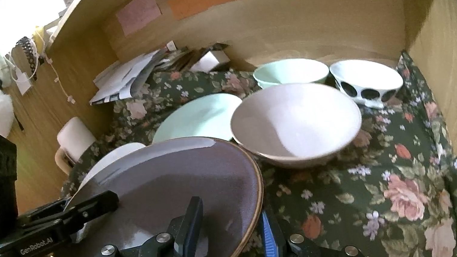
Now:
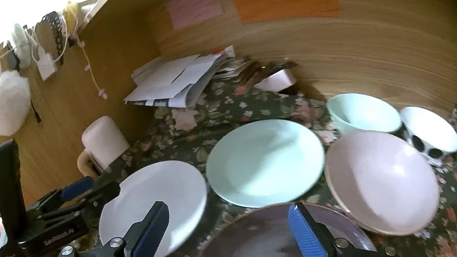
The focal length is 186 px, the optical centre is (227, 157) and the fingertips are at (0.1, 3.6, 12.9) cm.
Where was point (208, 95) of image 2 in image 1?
[151, 84]
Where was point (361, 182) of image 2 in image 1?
[277, 129]
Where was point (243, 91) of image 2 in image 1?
[177, 75]
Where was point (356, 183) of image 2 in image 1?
[272, 131]
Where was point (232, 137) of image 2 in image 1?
[173, 116]
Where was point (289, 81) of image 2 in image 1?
[218, 59]
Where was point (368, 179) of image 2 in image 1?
[284, 125]
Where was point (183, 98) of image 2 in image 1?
[128, 89]
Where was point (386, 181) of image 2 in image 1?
[303, 123]
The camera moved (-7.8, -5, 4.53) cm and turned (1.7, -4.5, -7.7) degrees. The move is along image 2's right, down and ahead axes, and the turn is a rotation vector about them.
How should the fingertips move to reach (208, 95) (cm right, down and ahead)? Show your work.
In image 1: (151, 84)
Lens distortion: too large to triangulate
Estimated depth ≈ 32.0 cm
Right of the camera ≈ -3.4 cm
Down from the camera ≈ -11.2 cm
Offset = (right, down, depth) - fingertips = (-3.4, -11.2, 32.0) - (0.1, 3.6, 12.9) = (-3.5, -14.8, 19.1) cm
Between the fingers? no
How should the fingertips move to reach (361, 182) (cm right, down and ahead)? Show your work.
In image 1: (277, 129)
Lens distortion: too large to triangulate
Estimated depth ≈ 19.9 cm
Right of the camera ≈ 17.7 cm
Down from the camera ≈ 3.3 cm
Offset = (right, down, depth) - fingertips = (17.7, 3.3, 19.9) - (0.1, 3.6, 12.9) = (17.6, -0.3, 7.0) cm
Between the fingers? no
